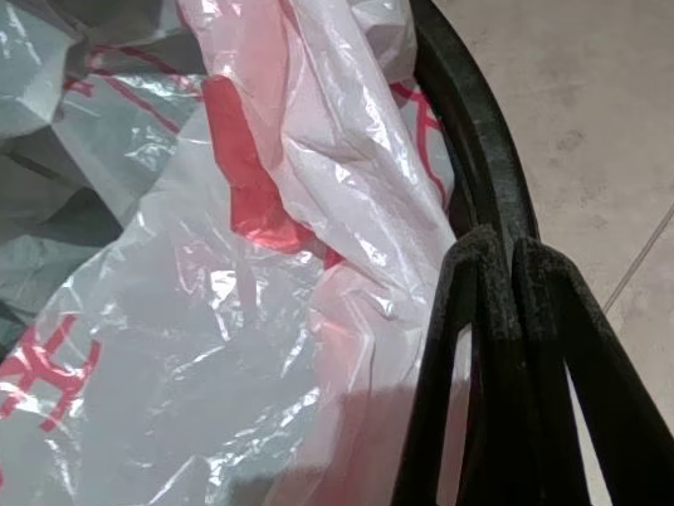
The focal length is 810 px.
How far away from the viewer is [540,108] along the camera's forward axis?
48.3 cm

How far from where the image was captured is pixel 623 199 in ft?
1.493

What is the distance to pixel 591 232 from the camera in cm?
45.0

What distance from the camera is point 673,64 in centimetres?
48.5

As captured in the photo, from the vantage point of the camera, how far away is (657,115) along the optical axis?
0.473 meters
